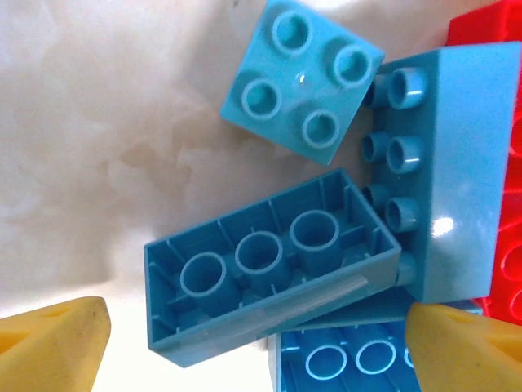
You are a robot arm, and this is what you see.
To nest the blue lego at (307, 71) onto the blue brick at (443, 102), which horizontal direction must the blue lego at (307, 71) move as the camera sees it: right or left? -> right
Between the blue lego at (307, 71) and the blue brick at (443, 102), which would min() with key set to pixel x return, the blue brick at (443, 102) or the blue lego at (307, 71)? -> the blue lego
